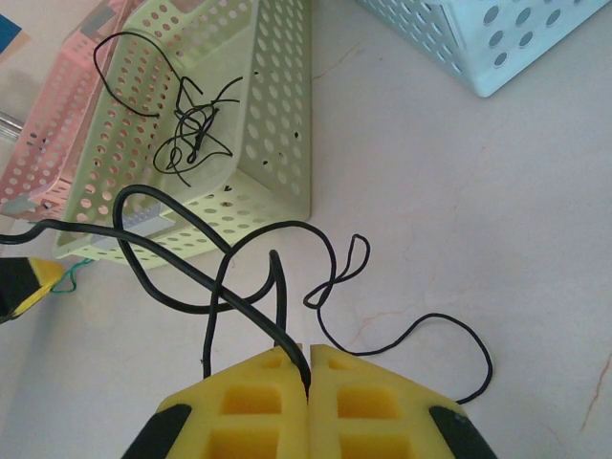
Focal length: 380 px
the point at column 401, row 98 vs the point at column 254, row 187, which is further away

the point at column 401, row 98

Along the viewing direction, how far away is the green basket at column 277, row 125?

24.3 cm

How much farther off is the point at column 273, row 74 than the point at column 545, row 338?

9.3 cm

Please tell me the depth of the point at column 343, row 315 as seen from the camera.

22.1 cm

